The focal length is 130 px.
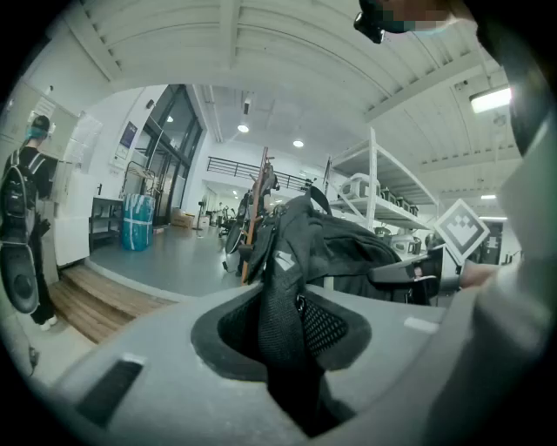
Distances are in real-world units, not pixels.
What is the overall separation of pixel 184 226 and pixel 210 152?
4.02 m

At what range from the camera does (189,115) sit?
11.609 feet

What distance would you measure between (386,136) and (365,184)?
59.54 inches

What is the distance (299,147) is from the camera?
665.4 cm

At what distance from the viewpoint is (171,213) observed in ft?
13.40

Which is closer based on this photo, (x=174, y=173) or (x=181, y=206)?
(x=174, y=173)

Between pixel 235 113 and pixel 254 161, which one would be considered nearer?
pixel 235 113

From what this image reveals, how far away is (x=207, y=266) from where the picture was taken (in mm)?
1934

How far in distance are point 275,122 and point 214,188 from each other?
436.2 cm

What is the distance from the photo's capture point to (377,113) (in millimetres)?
1196

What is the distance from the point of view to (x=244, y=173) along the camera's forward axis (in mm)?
6554

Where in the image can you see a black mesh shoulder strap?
(287, 296)

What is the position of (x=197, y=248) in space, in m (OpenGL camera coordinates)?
(-1.805, -0.640, -2.642)

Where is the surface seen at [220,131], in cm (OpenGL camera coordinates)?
(-291.0, 444.8, -556.0)

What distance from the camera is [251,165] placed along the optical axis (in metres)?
6.66

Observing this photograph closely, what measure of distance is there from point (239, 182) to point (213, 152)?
2.20m

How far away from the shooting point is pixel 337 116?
156.4 centimetres

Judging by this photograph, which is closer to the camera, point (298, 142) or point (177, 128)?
point (177, 128)
